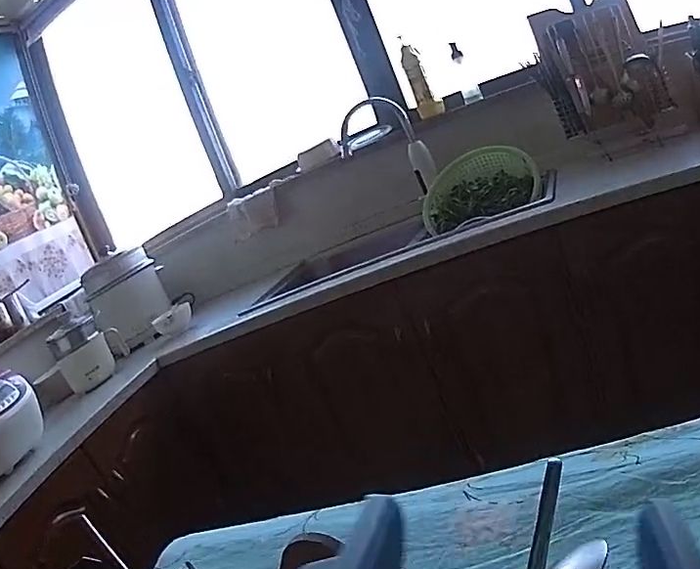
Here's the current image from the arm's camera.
| the spot at [293, 453] z distance from camera | 1.41 metres |
| distant one of the spot at [355, 284], the spot at [425, 6] | the spot at [425, 6] |
| depth at the spot at [409, 476] | 1.32 metres |
| distance from the spot at [425, 6] to the spot at [517, 367] | 1.07 metres |
| closer to camera (the spot at [517, 367] vs the spot at [323, 425]) | the spot at [517, 367] |
| depth reading for the spot at [188, 83] | 1.89 metres |
